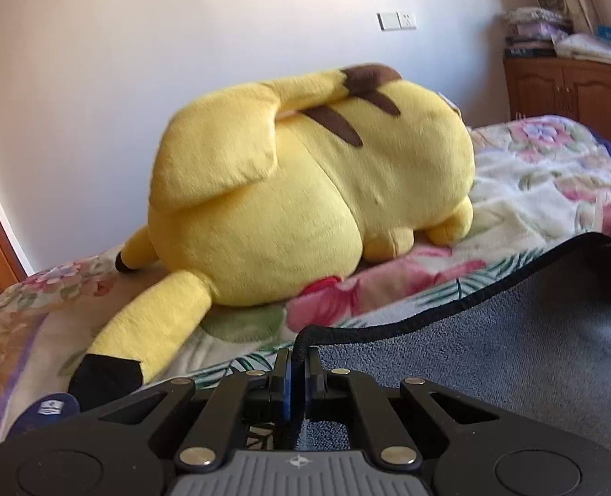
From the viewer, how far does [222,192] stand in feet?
0.865

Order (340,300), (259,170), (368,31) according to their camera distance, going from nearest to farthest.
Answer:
(259,170) < (340,300) < (368,31)

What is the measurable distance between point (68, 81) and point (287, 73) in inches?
33.73

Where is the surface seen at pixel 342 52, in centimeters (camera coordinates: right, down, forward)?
(14.3, -76.4, 116.3)

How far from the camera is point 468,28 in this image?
1182mm

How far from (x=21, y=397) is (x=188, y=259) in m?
0.245

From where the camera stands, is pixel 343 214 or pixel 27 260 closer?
pixel 343 214

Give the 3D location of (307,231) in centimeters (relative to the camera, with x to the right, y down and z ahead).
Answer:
(0.1, -1.5, 30.1)

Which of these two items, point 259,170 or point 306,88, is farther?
point 306,88

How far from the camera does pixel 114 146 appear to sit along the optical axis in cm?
111.4

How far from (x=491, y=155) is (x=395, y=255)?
1.293ft

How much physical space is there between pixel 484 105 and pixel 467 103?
0.331ft

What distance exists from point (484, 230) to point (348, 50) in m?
1.096

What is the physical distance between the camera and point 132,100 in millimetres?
1065

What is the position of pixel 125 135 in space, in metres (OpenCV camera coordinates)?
(-0.671, -0.440, 1.110)

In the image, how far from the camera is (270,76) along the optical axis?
1.153 metres

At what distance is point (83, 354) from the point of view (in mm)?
303

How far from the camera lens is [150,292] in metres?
0.268

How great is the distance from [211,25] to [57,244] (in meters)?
1.088

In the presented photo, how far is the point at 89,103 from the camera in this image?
1.019 meters

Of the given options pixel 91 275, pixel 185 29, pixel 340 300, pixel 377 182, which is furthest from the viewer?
pixel 185 29

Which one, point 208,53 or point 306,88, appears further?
point 208,53

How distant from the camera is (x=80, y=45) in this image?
0.909 meters
